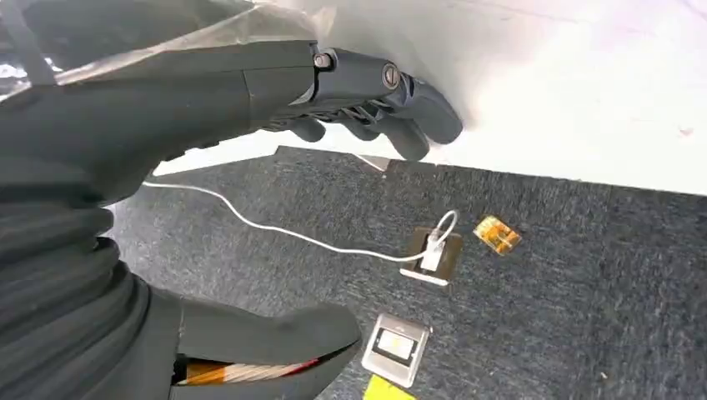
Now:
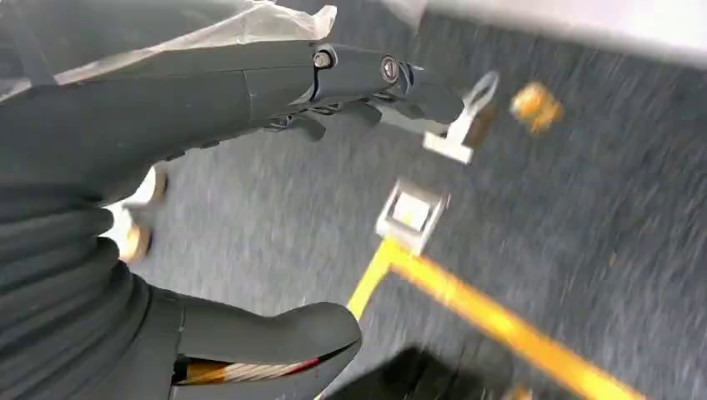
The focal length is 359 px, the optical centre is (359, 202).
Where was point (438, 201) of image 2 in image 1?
[421, 332]
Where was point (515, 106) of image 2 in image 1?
[478, 235]
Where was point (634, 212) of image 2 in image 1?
[608, 324]
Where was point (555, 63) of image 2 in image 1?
[505, 197]
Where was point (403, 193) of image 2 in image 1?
[386, 327]
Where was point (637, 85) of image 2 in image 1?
[576, 209]
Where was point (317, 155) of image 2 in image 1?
[300, 295]
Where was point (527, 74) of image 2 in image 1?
[483, 207]
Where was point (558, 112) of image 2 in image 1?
[515, 237]
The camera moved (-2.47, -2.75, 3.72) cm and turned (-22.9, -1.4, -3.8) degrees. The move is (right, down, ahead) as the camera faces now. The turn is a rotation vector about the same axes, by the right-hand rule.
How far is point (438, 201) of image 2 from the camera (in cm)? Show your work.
Same point in image 1: (421, 332)
Lens distortion: small
Corrected for the turn = (421, 332) rotated by (22.9, 1.4, 3.8) degrees = (422, 187)
Shift in x = 422 - 438 = -16 px
Pixels from centre = 422 - 359 = 63 px
Depth = (focal length · move right - pixels from centre · move ahead) / shift = (359 · (-2.47) - 63 · 3.72) / (-16) = (-886.73 - 234.36) / (-16) = -1121.09 / (-16) = 70.1 cm
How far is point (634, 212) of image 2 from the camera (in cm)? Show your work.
Same point in image 1: (608, 324)
Lens distortion: small
Corrected for the turn = (608, 324) rotated by (22.9, 1.4, 3.8) degrees = (602, 193)
Shift in x = 602 - 634 = -32 px
Pixels from centre = 602 - 359 = 243 px
Depth = (focal length · move right - pixels from centre · move ahead) / shift = (359 · (-2.47) - 243 · 3.72) / (-32) = (-886.73 - 903.96) / (-32) = -1790.69 / (-32) = 56.0 cm
